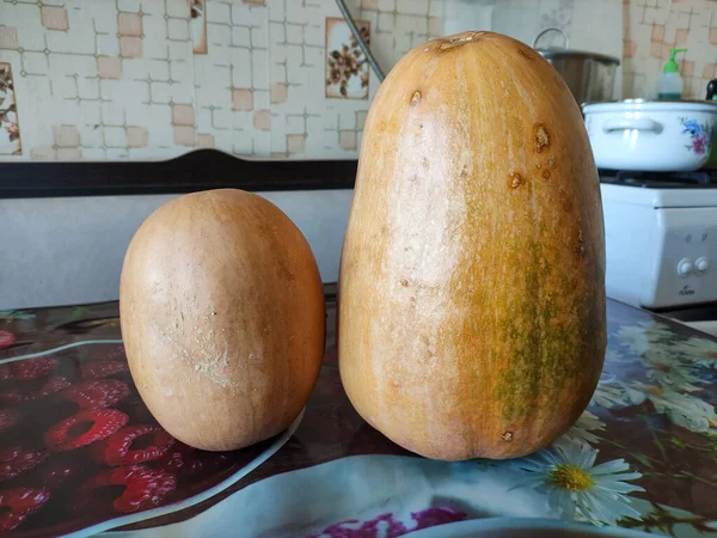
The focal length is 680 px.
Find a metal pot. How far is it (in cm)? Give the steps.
Position in the image: (581, 69)
Endpoints: (535, 37), (612, 92)
Size in the image = √((612 - 535)² + (92 - 37)²) = 95 px
True size ≈ 20.4 cm
Distance = focal length · true size / size in the image = 680 · 20.4 / 95 = 146.0 cm
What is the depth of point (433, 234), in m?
0.650
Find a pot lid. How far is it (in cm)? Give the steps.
Position in the image: (569, 52)
Endpoints: (533, 41), (619, 63)
Size in the image = √((619 - 533)² + (63 - 41)²) = 89 px
True size ≈ 18.7 cm
Distance = focal length · true size / size in the image = 680 · 18.7 / 89 = 142.9 cm
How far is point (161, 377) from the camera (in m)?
0.675
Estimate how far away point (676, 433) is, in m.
0.736
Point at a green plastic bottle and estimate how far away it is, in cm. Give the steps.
Position in the image: (670, 79)
Endpoints: (667, 98), (675, 49)
Size in the image = √((675 - 667)² + (98 - 49)²) = 50 px
True size ≈ 11.9 cm
Distance = focal length · true size / size in the image = 680 · 11.9 / 50 = 161.8 cm
